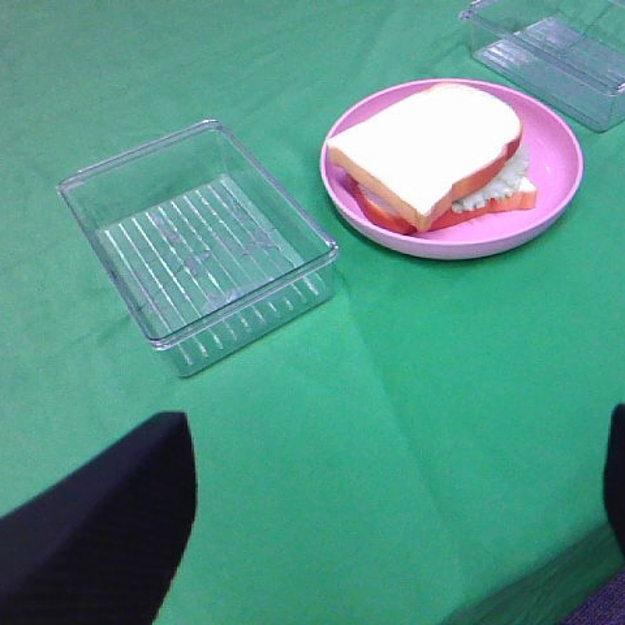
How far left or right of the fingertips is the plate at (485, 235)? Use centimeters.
right: 7 centimeters
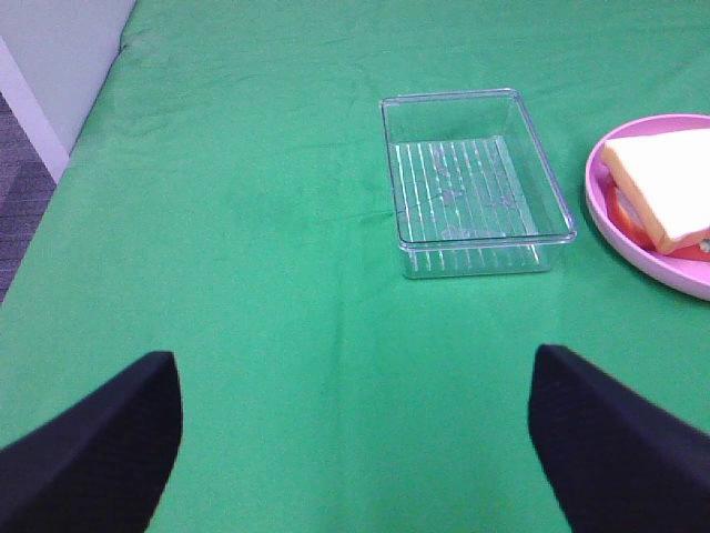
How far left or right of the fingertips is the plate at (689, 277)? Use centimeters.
right: 25 centimeters
